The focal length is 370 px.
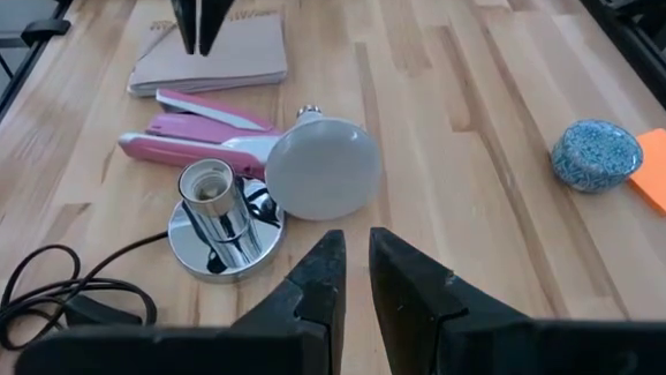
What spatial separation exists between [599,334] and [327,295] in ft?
0.137

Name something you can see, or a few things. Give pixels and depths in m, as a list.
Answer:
- orange note (665, 167): 0.345 m

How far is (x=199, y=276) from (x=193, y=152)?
12.2 centimetres

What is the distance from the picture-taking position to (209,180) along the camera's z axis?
26.3 cm

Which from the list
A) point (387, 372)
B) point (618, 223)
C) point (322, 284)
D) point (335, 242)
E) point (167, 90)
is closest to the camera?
point (322, 284)

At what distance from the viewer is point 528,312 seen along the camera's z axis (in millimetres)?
277

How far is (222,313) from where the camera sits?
278 millimetres

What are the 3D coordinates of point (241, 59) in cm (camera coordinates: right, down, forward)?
(-10.7, -14.9, 43.9)

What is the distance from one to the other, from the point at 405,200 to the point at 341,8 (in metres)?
0.321

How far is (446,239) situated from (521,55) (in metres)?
0.268

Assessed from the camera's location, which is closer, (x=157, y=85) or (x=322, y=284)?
(x=322, y=284)

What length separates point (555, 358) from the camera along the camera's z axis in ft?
0.121

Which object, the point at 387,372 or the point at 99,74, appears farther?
the point at 99,74

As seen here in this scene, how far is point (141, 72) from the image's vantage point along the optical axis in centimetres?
43.6

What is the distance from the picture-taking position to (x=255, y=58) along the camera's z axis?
1.444 ft

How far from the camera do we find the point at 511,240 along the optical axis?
0.312 m

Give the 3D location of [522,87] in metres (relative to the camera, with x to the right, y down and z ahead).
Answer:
(0.205, -0.108, 0.416)

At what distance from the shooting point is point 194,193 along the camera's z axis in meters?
0.258
